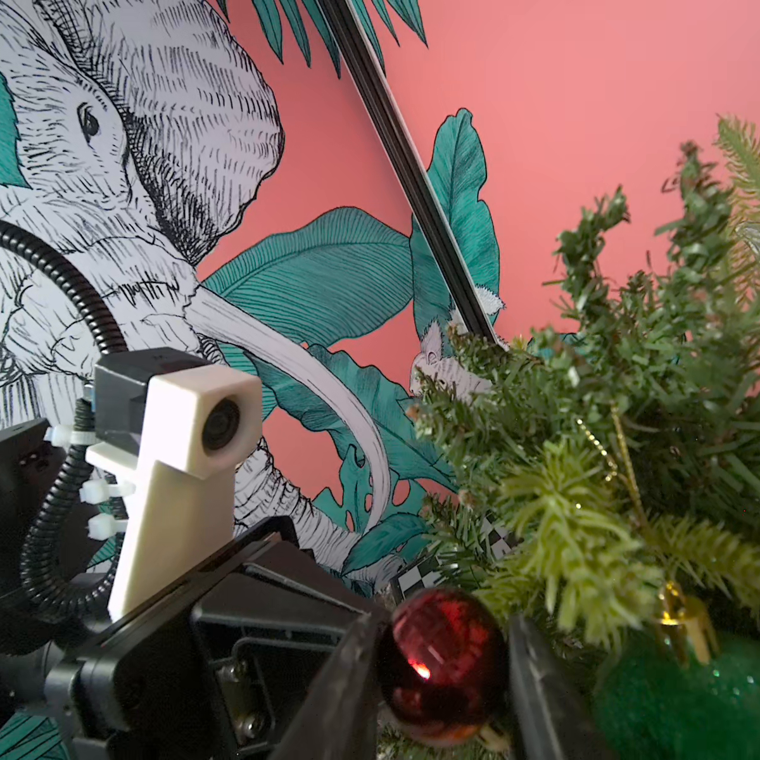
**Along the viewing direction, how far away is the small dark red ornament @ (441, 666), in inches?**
About 3.2 in

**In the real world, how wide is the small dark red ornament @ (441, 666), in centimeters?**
About 2.5 cm

